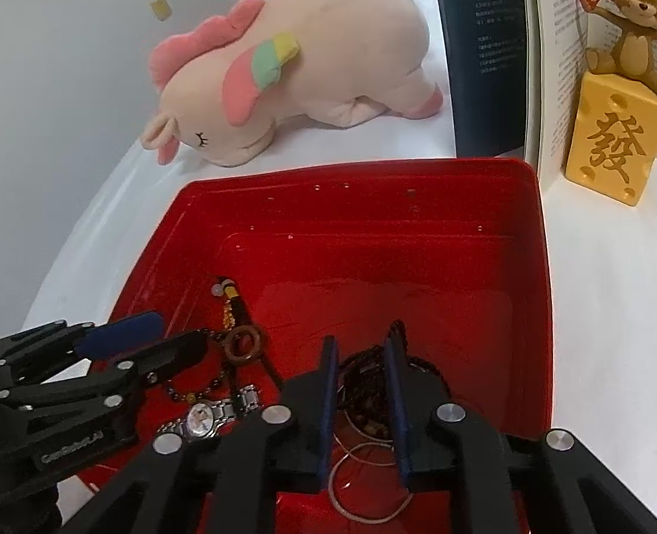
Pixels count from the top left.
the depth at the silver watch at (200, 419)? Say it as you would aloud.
Twenty-one centimetres
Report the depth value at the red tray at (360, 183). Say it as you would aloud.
Twenty-two centimetres
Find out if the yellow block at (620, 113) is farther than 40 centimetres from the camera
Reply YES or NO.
NO
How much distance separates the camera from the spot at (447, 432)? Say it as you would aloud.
Seven centimetres
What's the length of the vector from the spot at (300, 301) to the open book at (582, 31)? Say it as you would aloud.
Twenty-seven centimetres
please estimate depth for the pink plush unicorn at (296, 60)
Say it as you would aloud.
Twenty-six centimetres
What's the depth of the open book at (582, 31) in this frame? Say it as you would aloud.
Fifteen centimetres
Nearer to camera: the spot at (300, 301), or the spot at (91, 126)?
The spot at (300, 301)
